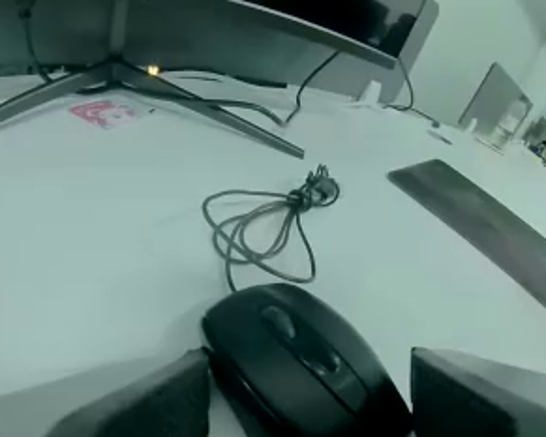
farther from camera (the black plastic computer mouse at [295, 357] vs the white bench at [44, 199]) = white bench
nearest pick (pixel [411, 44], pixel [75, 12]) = pixel [75, 12]
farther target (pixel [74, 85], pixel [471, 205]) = pixel [471, 205]
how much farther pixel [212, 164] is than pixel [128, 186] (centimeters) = 4.6
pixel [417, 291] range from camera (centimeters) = 17.5
